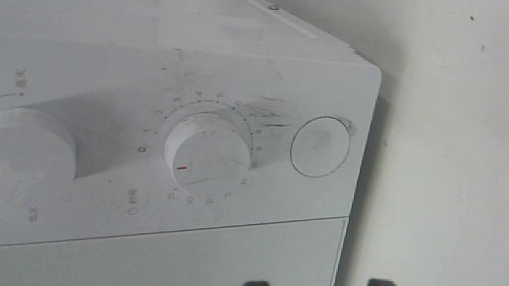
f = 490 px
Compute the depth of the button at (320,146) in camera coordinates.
265 millimetres

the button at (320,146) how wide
34 millimetres

